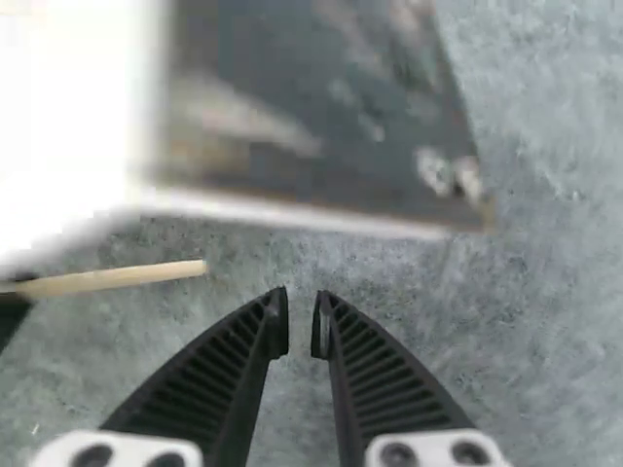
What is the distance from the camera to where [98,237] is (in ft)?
0.505

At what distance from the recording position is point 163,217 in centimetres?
15.8

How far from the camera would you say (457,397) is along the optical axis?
5.86 inches

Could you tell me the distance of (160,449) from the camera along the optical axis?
0.232 ft

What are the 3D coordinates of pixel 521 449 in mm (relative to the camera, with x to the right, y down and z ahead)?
(66, 72, 146)

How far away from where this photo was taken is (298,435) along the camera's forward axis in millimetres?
141

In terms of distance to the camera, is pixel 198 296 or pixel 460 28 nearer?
pixel 198 296

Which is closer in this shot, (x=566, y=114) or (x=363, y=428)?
(x=363, y=428)

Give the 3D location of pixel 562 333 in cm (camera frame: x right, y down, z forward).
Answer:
(8.7, 3.6, 15.9)

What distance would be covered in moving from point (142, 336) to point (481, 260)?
12.3 cm

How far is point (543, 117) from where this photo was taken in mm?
185

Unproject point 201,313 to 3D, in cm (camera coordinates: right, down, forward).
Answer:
(-4.1, 2.7, 14.9)

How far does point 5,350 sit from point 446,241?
0.155 m

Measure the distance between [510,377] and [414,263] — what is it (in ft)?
0.166

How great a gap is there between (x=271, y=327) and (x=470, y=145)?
114 millimetres

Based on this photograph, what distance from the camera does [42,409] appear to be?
13.7cm

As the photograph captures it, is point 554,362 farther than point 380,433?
Yes

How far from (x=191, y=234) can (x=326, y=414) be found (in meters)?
0.077

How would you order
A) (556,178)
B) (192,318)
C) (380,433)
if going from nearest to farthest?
1. (380,433)
2. (192,318)
3. (556,178)

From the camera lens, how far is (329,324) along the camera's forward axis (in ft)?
0.379

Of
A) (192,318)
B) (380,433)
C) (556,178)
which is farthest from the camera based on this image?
(556,178)

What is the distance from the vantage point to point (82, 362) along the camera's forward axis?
0.465 feet

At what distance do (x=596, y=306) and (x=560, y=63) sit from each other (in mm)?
106
